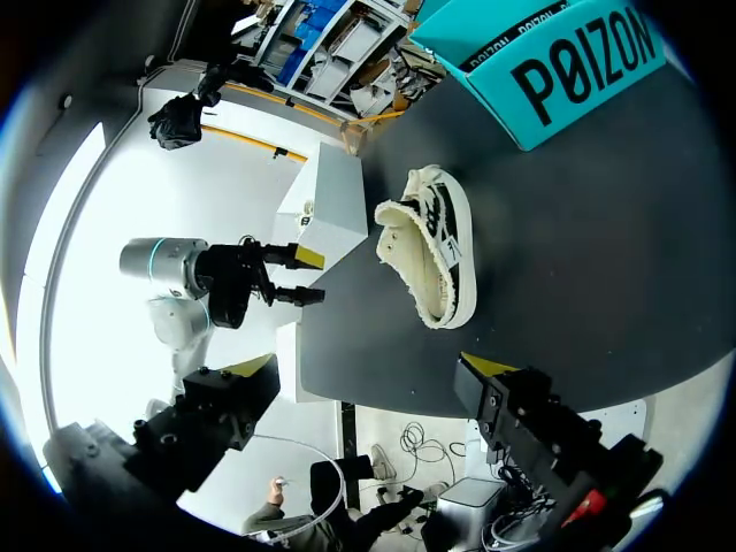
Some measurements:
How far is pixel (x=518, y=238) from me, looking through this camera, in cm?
I'd estimate 26.5 centimetres.
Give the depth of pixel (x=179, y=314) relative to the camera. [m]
0.303 metres, roughly.
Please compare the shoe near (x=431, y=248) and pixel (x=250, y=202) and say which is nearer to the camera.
The nearer one is the shoe near (x=431, y=248).
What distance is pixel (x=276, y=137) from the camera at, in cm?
That's 192.3 centimetres.
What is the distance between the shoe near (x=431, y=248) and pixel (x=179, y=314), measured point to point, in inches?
roughly 15.6 inches
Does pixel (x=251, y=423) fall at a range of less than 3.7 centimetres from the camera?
no
